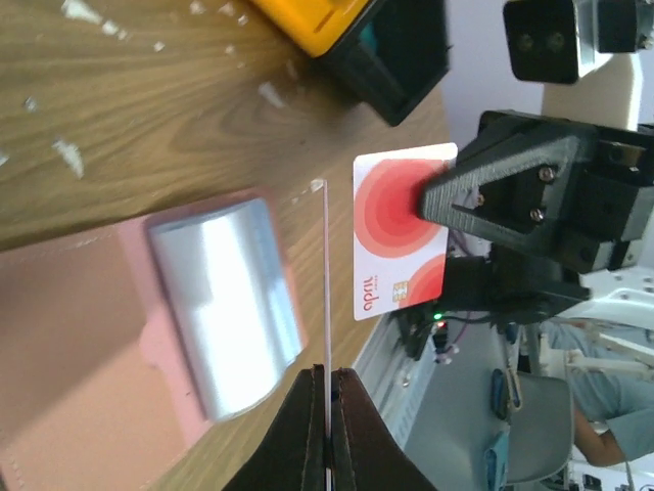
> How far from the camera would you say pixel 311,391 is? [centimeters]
7.9 cm
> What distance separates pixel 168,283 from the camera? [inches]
7.0 in
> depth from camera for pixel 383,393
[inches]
14.3 in
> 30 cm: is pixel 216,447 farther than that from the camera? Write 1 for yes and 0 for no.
0
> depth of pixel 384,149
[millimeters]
401 mm
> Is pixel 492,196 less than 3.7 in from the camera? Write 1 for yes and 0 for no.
0
